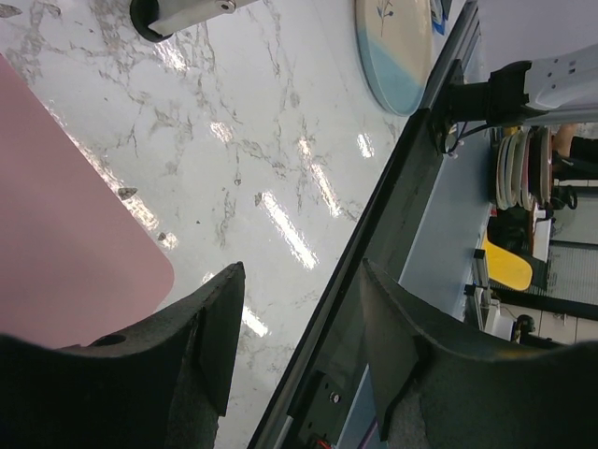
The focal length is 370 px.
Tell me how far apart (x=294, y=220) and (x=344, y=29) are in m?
0.198

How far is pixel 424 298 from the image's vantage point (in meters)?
0.641

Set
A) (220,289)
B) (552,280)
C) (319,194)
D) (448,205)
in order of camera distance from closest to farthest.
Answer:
(220,289), (319,194), (448,205), (552,280)

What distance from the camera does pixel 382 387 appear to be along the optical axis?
0.107 meters

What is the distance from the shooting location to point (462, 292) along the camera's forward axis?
35.11 inches

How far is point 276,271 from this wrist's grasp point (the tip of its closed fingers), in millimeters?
163

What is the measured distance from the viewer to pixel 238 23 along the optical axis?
0.823ft

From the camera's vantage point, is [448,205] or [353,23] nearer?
[353,23]

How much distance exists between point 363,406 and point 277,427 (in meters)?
0.178

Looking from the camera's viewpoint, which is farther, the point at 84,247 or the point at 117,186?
the point at 117,186

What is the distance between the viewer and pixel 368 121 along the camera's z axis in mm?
419

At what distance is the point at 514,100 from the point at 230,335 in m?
0.594

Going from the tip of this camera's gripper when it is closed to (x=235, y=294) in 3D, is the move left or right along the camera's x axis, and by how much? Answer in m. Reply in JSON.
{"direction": "left", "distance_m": 0.023}

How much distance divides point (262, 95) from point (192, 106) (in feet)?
0.215

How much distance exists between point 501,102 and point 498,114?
1.9 cm

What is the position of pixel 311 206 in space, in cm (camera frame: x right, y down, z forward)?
(0.7, -1.8, 34.3)

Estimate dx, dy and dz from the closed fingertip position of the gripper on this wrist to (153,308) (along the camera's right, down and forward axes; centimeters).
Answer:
(-8.1, 2.7, 5.1)

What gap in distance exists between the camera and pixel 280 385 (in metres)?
0.333

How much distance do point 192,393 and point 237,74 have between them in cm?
22.7

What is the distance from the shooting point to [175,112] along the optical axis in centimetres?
21.8

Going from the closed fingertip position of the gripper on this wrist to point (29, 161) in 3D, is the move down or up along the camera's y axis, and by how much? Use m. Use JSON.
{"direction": "up", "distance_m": 0.046}

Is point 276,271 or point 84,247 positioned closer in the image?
point 84,247

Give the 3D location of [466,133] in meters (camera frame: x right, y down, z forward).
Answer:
(0.303, -0.172, 0.679)

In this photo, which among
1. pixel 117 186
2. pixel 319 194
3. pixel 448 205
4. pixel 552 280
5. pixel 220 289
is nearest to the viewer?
pixel 220 289

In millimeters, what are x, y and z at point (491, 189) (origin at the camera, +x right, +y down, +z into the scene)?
(527, -103, 1027)

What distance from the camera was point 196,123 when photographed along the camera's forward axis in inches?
9.10

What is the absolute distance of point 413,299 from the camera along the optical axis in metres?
0.102
